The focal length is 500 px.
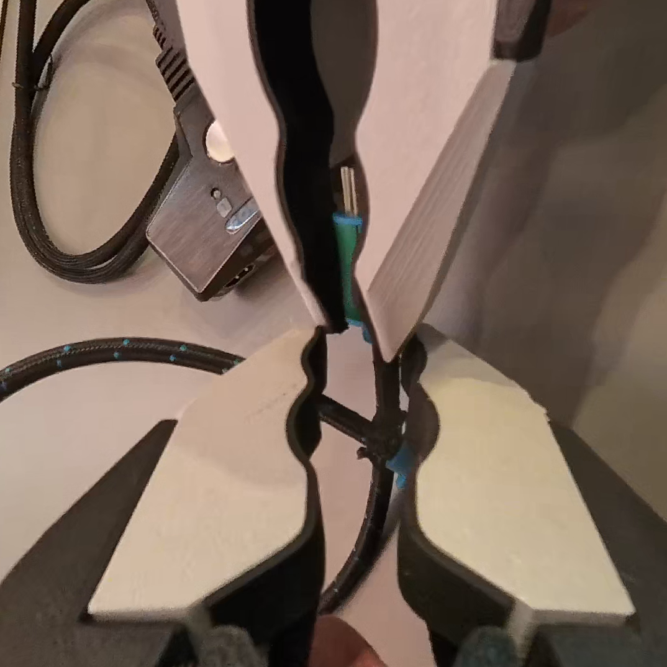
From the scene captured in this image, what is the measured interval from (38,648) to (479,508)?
5.9 centimetres

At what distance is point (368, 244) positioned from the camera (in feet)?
0.309

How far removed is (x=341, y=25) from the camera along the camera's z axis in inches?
4.39

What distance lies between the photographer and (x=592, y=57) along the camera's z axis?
0.469ft

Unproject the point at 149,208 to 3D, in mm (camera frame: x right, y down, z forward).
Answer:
(-78, -52, 227)

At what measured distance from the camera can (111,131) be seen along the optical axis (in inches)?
10.33

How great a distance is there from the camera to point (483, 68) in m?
0.071

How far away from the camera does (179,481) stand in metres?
0.080

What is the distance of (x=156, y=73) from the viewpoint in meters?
0.248

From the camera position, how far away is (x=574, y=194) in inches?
5.53

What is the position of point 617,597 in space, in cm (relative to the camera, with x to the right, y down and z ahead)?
(3.6, 3.4, 5.9)

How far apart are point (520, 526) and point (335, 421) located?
0.064m

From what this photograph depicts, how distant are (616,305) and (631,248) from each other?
0.61 inches

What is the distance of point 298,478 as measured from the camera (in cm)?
7.9

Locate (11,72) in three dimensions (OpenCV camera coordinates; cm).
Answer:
(-18.8, -15.1, 32.2)
